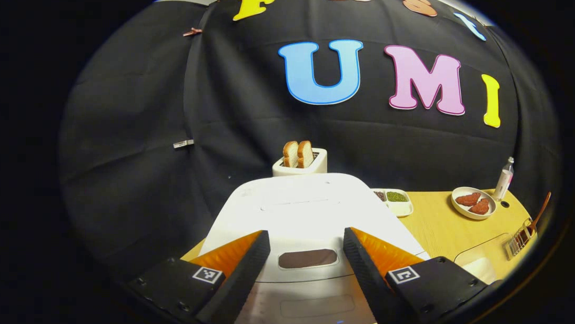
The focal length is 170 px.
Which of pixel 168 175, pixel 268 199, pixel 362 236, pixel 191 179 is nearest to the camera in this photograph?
pixel 362 236

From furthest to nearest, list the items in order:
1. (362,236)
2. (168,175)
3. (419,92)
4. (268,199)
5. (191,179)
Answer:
1. (191,179)
2. (168,175)
3. (419,92)
4. (268,199)
5. (362,236)

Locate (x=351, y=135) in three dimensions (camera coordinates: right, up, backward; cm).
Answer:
(23.4, 11.3, -57.8)

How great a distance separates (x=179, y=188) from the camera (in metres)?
0.689

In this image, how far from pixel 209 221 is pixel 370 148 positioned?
2.996ft

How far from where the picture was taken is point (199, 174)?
779 millimetres

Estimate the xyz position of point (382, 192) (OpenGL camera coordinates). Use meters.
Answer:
(0.328, -0.120, -0.508)

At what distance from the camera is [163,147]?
61.0 centimetres

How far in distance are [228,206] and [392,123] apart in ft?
1.928

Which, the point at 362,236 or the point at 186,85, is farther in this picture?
the point at 186,85

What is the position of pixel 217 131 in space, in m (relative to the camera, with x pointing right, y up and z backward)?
(-0.334, 0.158, -0.733)

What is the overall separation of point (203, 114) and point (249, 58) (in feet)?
1.178

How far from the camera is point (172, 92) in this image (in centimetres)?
59.8

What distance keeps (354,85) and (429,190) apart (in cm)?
57.6

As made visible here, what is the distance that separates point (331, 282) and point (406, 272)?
0.255 feet

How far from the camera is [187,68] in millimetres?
621

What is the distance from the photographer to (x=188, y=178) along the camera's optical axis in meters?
0.739

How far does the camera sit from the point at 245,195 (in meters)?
0.273

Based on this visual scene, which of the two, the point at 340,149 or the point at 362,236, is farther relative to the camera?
the point at 340,149

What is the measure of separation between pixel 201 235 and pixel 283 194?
0.810 m

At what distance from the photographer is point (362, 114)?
0.539 metres

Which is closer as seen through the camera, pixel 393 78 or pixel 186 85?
pixel 393 78

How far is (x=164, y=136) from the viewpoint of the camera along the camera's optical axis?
2.003 ft
